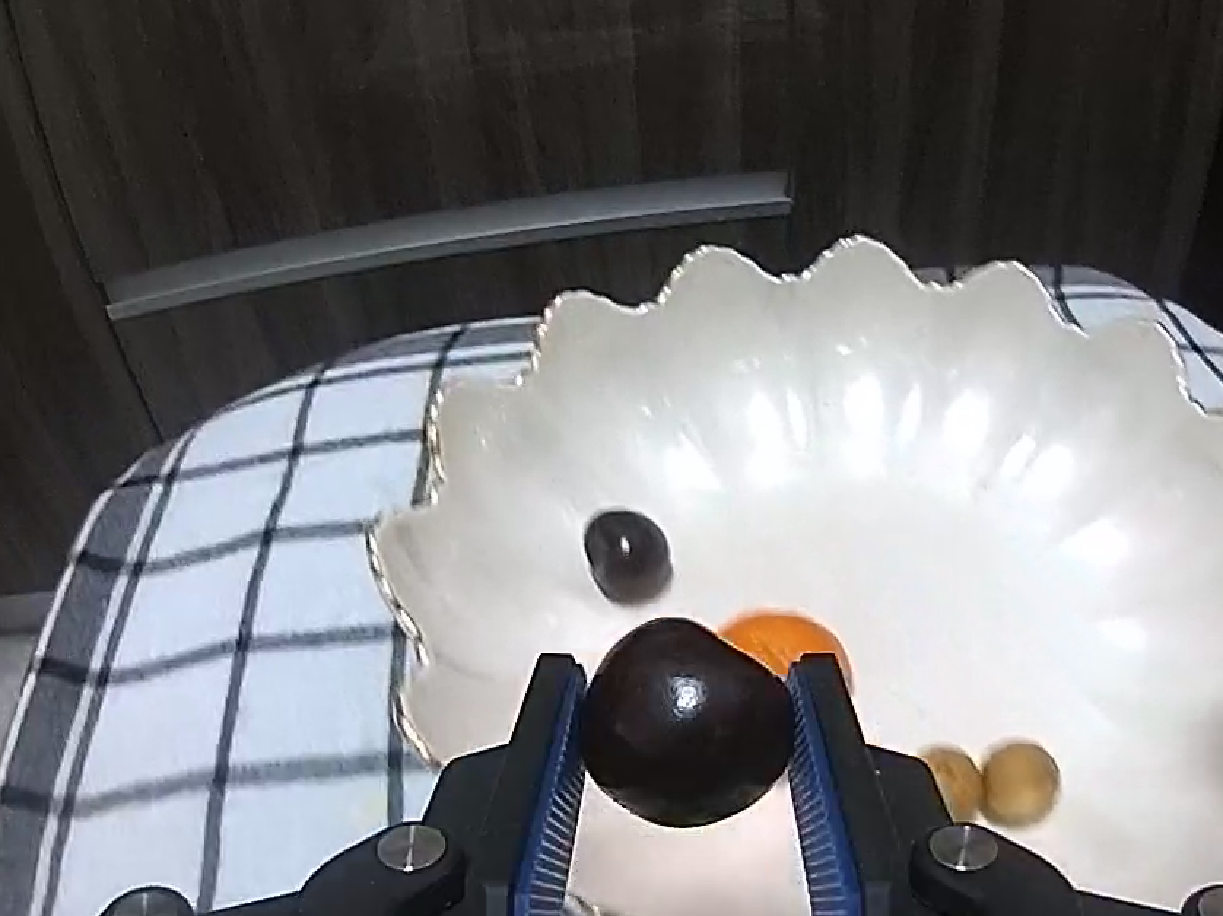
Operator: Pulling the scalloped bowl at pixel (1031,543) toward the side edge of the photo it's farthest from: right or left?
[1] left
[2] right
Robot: 1
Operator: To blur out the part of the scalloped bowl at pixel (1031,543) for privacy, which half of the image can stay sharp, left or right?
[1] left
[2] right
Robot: 1
